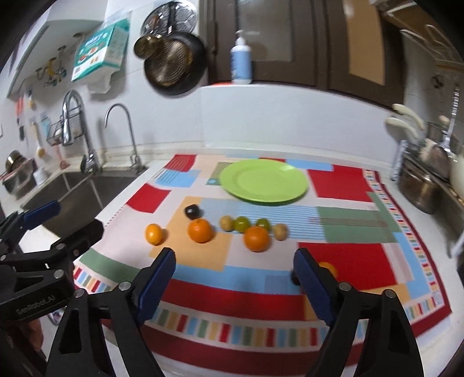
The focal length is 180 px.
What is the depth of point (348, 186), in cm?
43.3
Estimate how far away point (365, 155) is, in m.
0.49
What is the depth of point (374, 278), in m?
0.20
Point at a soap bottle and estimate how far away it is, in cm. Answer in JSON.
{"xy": [240, 52], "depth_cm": 38.9}
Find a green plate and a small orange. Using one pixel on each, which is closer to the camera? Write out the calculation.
Green plate: pixel (264, 181), depth ≈ 44.8 cm
Small orange: pixel (200, 232), depth ≈ 27.5 cm
Compare the depths: 27.5 < 44.8
Closer: small orange
